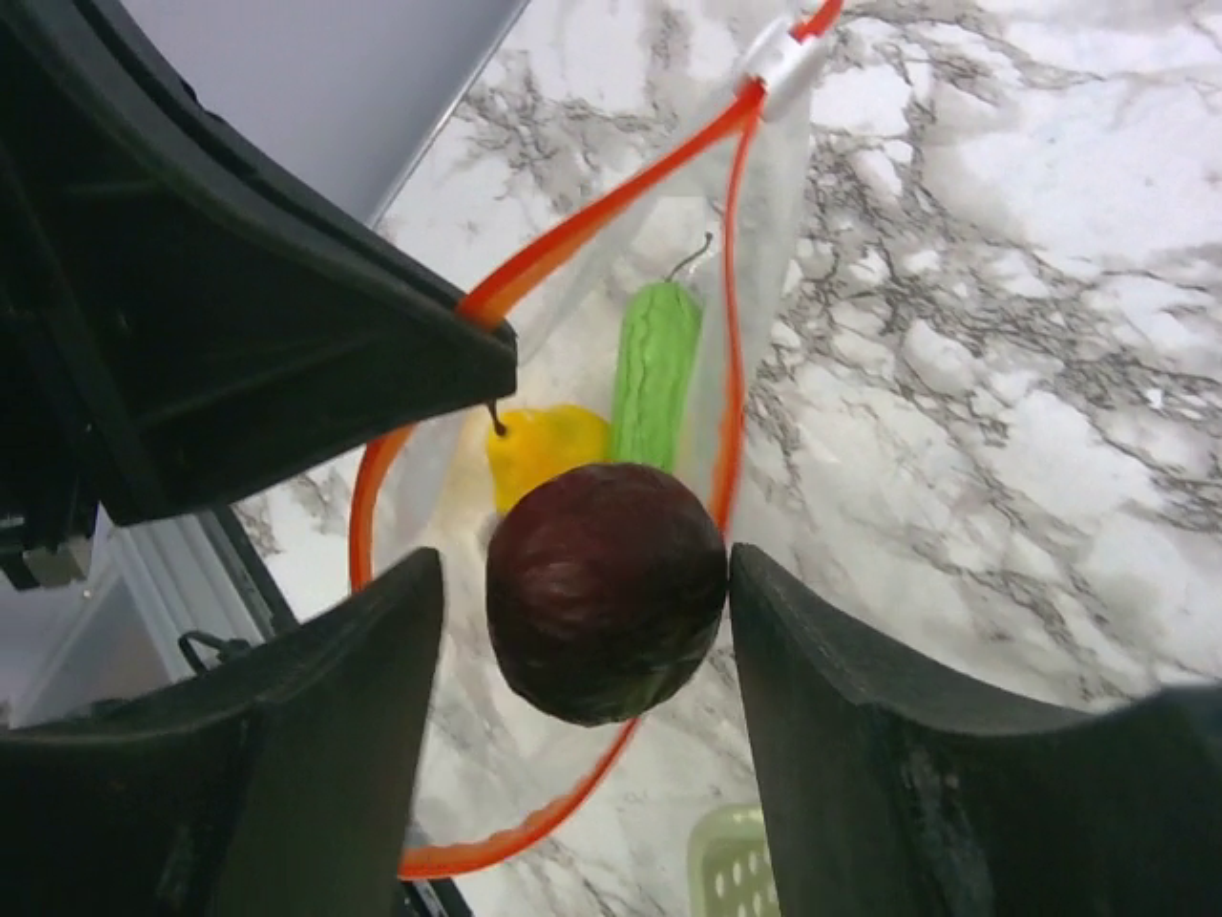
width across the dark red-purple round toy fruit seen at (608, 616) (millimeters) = 42
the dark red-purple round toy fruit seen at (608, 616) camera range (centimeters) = 12
